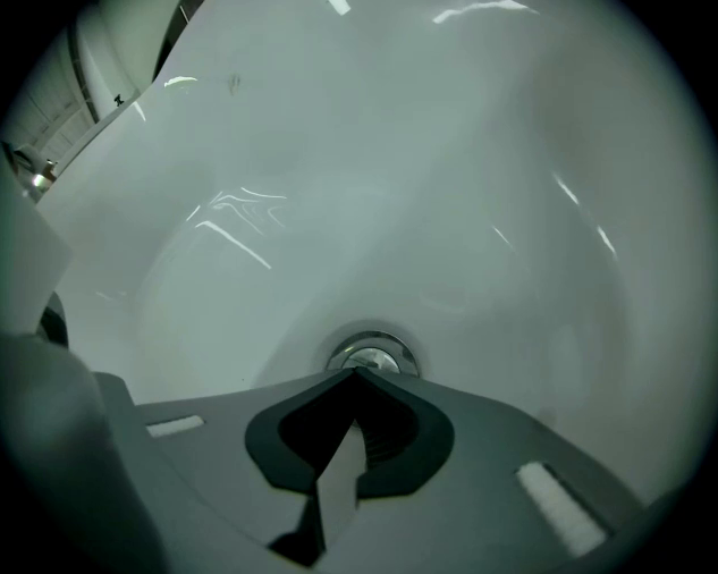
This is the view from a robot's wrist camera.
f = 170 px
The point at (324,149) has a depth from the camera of 183 mm.
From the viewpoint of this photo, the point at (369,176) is 166 mm away.
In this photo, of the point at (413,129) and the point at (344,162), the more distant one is the point at (344,162).
